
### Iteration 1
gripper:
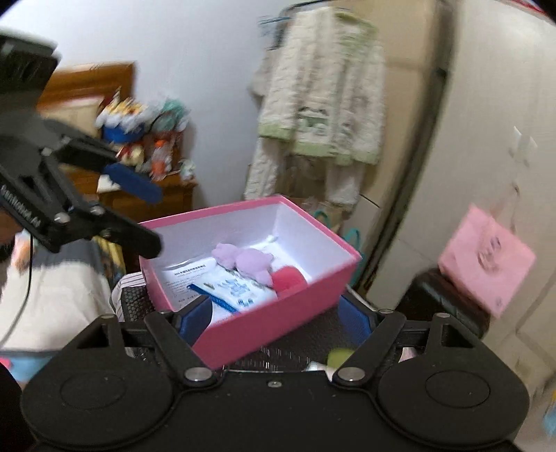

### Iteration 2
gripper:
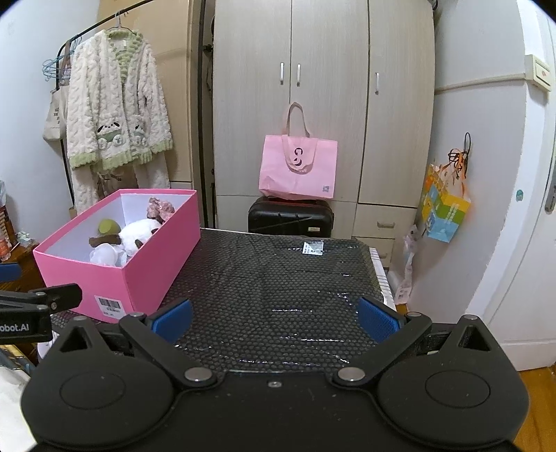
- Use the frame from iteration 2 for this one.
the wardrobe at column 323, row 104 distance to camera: 102 centimetres.
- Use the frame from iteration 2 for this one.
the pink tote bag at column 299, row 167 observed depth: 105 centimetres.
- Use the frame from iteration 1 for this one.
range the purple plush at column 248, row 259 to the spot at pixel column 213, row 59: 125 centimetres.
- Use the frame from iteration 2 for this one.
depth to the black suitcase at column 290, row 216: 104 centimetres.
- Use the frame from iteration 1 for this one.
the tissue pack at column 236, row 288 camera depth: 40 centimetres.
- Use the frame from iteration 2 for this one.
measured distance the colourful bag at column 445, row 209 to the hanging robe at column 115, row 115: 132 centimetres.
